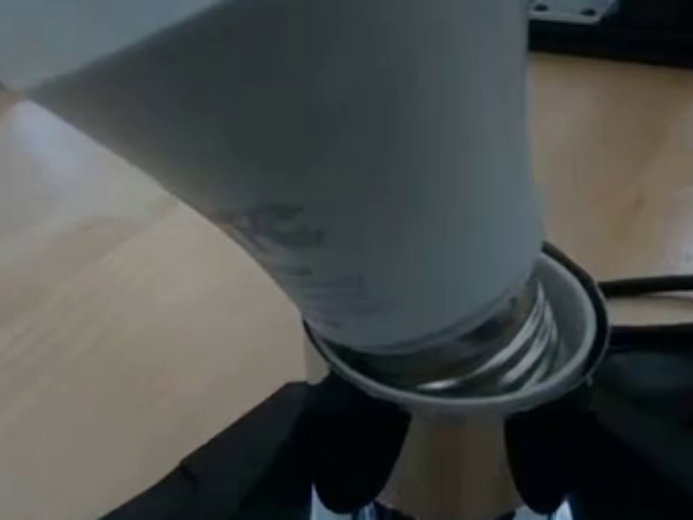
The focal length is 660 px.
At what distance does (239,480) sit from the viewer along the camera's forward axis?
70 mm

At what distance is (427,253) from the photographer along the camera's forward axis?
6.6cm

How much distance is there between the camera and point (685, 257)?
234 mm

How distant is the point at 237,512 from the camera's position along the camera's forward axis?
0.063m

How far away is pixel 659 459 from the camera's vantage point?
0.240 ft

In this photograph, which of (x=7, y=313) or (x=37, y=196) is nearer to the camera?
(x=7, y=313)

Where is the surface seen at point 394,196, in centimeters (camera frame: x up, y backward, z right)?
(0.6, -6.0, 0.4)

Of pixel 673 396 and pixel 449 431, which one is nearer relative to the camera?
pixel 449 431

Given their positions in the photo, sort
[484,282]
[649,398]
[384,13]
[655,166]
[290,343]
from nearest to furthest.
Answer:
1. [384,13]
2. [484,282]
3. [649,398]
4. [290,343]
5. [655,166]

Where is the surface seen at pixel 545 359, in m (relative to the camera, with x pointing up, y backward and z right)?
(-0.013, -0.082, 0.025)

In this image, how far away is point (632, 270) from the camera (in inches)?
9.05

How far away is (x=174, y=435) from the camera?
0.573 ft

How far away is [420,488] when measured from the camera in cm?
8.7

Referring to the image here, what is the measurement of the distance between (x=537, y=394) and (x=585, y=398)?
0.018m

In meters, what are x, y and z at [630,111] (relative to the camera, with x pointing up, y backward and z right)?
(0.080, -0.352, 0.153)

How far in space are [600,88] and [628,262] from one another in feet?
0.612

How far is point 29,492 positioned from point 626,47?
0.403 m

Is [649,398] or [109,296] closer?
[649,398]

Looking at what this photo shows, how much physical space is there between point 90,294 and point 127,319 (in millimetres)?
22

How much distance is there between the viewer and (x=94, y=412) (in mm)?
183

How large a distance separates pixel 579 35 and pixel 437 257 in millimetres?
408

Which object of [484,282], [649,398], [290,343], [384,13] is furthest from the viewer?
[290,343]

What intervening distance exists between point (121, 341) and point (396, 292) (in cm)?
16.0
